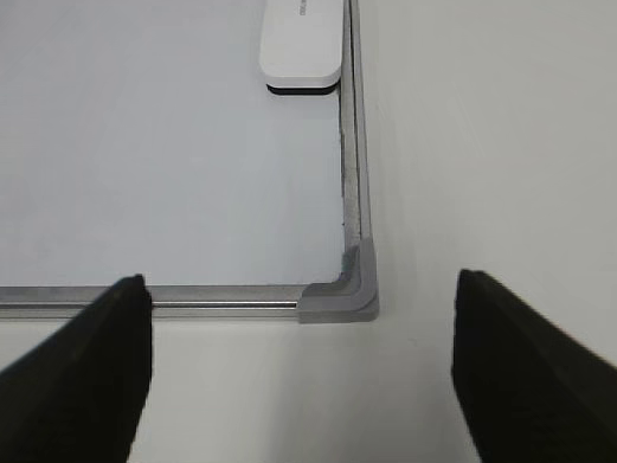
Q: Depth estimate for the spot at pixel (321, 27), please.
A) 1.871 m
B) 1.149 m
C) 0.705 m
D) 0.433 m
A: D) 0.433 m
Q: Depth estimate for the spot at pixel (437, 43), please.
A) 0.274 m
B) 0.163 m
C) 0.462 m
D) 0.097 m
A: C) 0.462 m
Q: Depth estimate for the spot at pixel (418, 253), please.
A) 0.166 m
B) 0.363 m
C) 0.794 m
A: B) 0.363 m
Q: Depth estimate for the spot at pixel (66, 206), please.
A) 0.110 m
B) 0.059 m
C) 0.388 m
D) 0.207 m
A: C) 0.388 m
